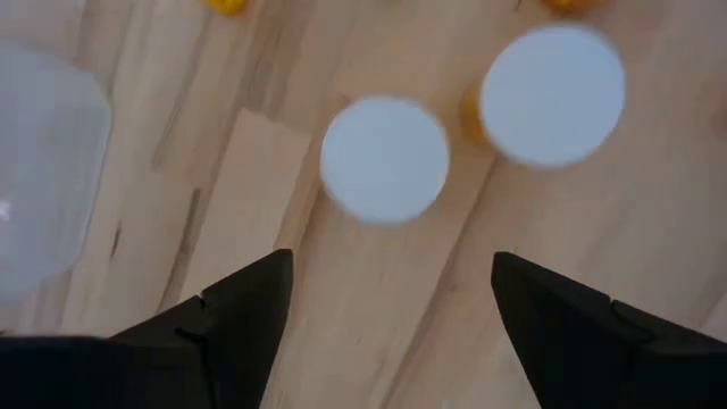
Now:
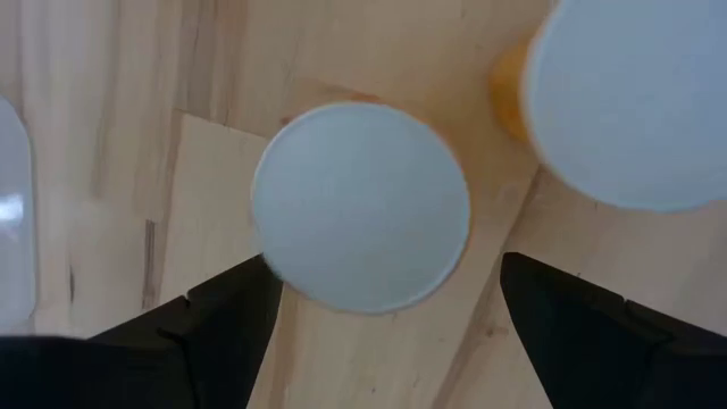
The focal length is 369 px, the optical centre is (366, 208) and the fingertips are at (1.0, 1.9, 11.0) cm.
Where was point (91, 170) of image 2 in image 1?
[157, 145]
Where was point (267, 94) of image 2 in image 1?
[307, 100]
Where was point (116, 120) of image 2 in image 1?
[186, 109]
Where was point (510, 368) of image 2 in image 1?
[466, 319]
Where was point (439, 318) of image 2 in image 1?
[414, 278]
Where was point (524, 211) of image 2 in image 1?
[480, 199]
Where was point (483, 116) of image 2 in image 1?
[457, 128]
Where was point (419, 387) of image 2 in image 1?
[397, 337]
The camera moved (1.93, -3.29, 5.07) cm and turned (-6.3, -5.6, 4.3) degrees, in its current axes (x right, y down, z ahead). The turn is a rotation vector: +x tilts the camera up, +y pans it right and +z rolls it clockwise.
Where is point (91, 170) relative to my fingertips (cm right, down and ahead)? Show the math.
Match in image 1: (157, 145)
Lens distortion: small
Without the rotation = (157, 145) rotated by (6.3, 5.6, -4.3) degrees = (193, 121)
Parallax in x = 193 − 91 = 102 px
Pixels from centre = 193 − 366 = -173 px
Depth = (focal length × move right − pixels from centre × move ahead) / parallax = (369 × 1.93 − (-173) × 5.07) / 102 = (712.17 − (-877.11)) / 102 = 1589.28 / 102 = 15.6 cm
Right of the camera ≈ -11.8 cm
Down from the camera ≈ -1.6 cm
Offset = (right, down, depth) − fingertips = (-11.8, -1.6, 15.6) − (1.0, 1.9, 11.0) = (-12.8, -3.5, 4.6) cm
Would closing now pinch that exact spot? no
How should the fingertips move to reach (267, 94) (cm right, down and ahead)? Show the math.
Match in image 1: (307, 100)
Lens distortion: small
Without the rotation = (307, 100) rotated by (6.3, 5.6, -4.3) degrees = (332, 60)
Parallax in x = 332 − 267 = 65 px
Pixels from centre = 332 − 366 = -34 px
Depth = (focal length × move right − pixels from centre × move ahead) / parallax = (369 × 1.93 − (-34) × 5.07) / 65 = (712.17 − (-172.38)) / 65 = 884.55 / 65 = 13.6 cm
Right of the camera = (x − centre x) × depth / focal length = (267 − 366) × 13.6 / 369 = -3.6 cm
Down from the camera = (y − centre y) × depth / focal length = (94 − 208) × 13.6 / 369 = -4.2 cm
Offset = (right, down, depth) − fingertips = (-3.6, -4.2, 13.6) − (1.0, 1.9, 11.0) = (-4.6, -6.1, 2.6) cm
Would closing now pinch that exact spot? no
